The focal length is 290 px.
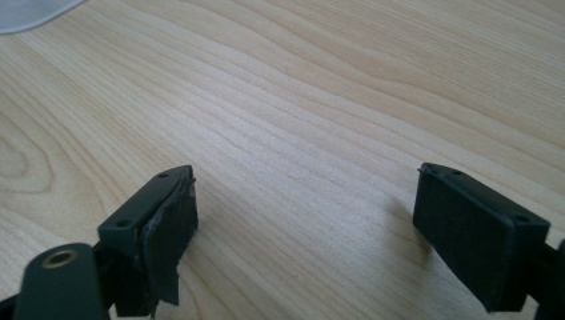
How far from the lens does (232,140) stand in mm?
122

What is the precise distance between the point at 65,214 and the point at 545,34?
243 mm

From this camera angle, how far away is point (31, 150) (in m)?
0.12

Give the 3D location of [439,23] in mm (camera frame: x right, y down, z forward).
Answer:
(87, -76, 158)

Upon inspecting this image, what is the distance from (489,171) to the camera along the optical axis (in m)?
0.12

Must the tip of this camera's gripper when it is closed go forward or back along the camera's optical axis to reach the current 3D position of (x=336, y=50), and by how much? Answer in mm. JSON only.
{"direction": "forward", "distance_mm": 36}

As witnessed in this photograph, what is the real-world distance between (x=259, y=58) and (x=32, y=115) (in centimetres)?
10.6

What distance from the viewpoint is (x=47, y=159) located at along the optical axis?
117mm

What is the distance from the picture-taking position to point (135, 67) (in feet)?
0.47

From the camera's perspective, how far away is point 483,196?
68 millimetres

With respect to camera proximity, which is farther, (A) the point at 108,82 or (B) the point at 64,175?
(A) the point at 108,82

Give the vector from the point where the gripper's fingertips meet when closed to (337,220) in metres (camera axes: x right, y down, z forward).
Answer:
(0.012, 0.014, -0.007)

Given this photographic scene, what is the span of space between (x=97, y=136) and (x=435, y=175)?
5.09 inches

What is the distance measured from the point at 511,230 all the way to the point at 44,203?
0.477 feet

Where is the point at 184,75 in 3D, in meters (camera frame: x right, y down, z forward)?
(-0.047, -0.041, 0.139)

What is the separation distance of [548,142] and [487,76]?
40mm

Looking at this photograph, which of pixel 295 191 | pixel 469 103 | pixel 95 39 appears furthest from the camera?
pixel 95 39

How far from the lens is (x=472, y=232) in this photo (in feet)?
0.23

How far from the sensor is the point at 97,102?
0.13m

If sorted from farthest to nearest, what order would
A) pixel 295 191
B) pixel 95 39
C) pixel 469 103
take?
pixel 95 39
pixel 469 103
pixel 295 191

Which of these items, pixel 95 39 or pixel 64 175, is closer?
pixel 64 175

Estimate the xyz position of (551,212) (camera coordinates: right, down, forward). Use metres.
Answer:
(0.101, 0.019, 0.107)

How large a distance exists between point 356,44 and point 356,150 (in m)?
0.06

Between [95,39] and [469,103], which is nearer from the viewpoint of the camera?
[469,103]

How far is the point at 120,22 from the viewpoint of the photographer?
6.24 inches

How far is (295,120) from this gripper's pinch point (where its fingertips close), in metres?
0.03

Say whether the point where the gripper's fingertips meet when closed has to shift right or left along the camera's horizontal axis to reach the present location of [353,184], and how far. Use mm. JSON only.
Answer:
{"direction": "right", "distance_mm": 19}
